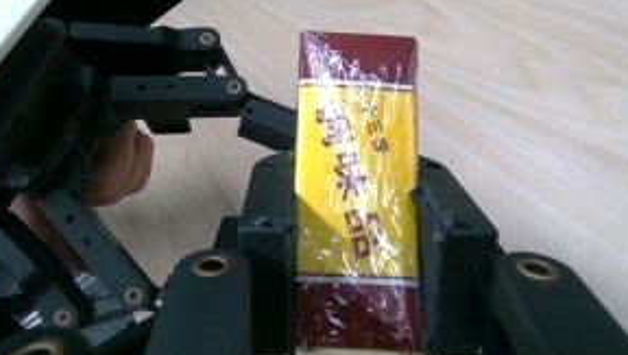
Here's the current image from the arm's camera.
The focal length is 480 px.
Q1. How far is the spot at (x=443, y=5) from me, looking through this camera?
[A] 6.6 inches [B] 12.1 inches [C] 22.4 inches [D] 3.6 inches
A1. B

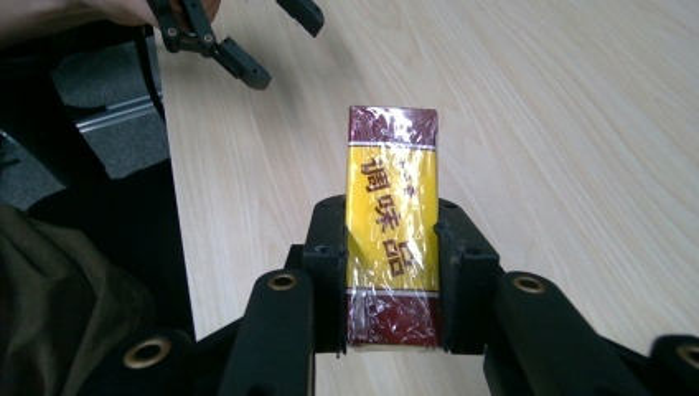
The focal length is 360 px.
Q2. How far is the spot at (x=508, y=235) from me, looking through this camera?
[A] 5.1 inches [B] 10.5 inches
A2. B

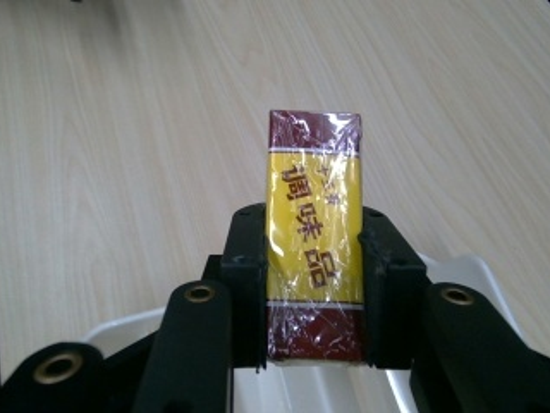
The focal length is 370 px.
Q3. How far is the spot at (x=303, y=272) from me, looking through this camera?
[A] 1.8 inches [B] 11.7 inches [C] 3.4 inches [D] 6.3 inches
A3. C

